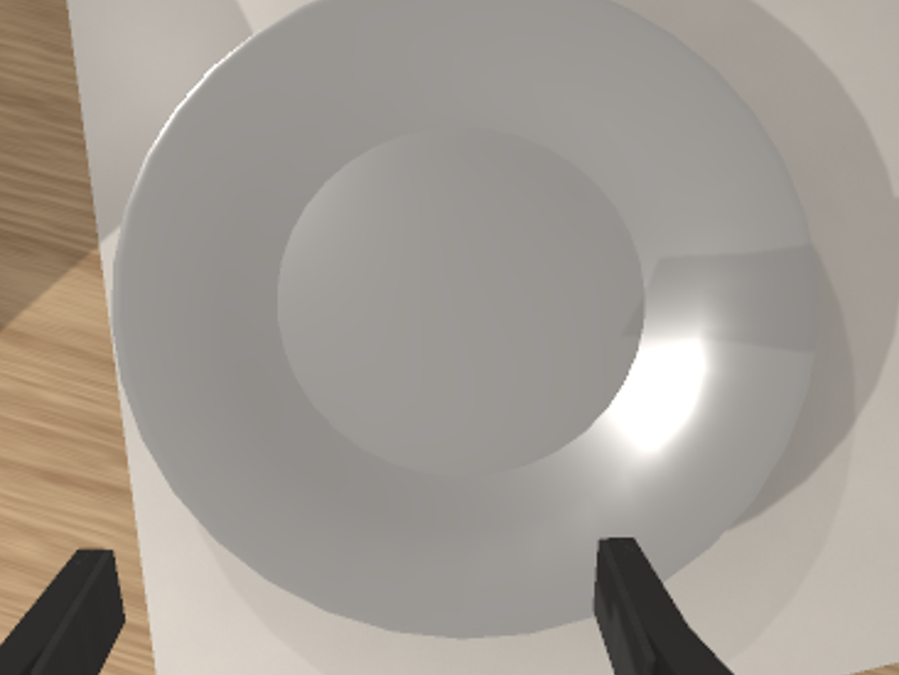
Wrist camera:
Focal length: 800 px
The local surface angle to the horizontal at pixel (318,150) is 22 deg.
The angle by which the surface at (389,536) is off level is 31 deg.
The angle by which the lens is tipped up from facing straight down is 16 deg.
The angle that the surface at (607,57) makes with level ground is 31 deg.
